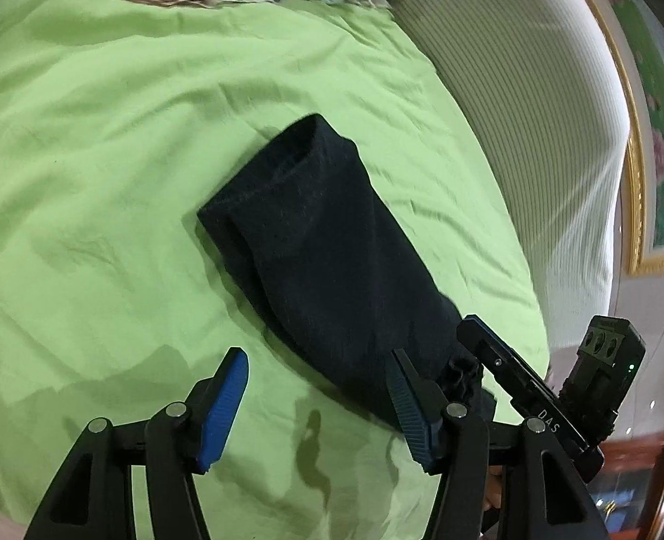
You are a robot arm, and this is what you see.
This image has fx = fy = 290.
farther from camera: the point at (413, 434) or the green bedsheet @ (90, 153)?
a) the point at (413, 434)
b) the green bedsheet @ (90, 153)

b)

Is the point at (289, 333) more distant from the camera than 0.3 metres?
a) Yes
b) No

b)

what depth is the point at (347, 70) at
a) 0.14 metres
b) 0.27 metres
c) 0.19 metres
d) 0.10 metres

b)

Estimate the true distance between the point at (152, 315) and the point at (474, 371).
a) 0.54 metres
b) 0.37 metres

b)

